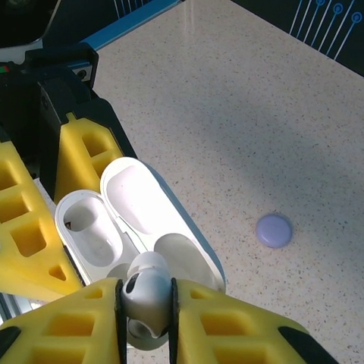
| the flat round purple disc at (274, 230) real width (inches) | 1.9 |
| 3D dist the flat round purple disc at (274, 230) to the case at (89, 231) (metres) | 0.378 |
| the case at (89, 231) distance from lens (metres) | 0.110 |
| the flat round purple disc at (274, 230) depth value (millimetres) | 422 |
